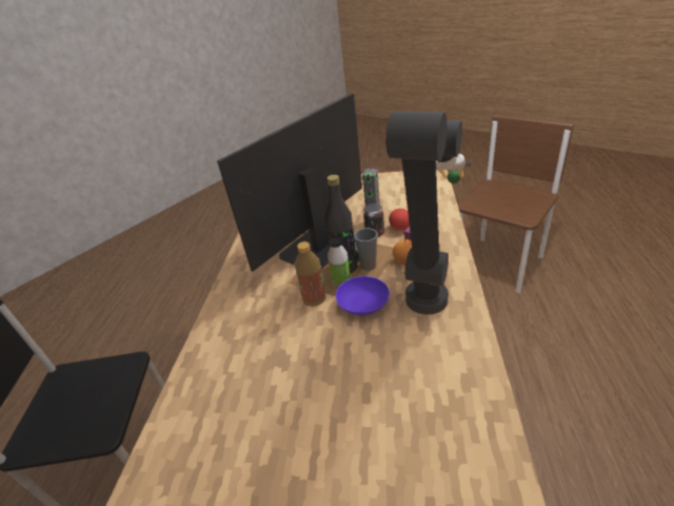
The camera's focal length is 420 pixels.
which is nearer, the bottle near x=338, y=263 or the jar near x=374, y=218
bottle
How long would a straight line from the bottle near x=338, y=263 to the cup near x=367, y=248 be, in centimeters?
10.3
Please determine how far apart the jar near x=374, y=218 and the spot at x=198, y=284 are. Measure in centimeters.
185.8
depth of the cup near x=367, y=248
Measure in centimeters.
118.0
Which is closest to the camera between the spot at x=629, y=390 and the spot at x=266, y=247?
spot at x=266, y=247
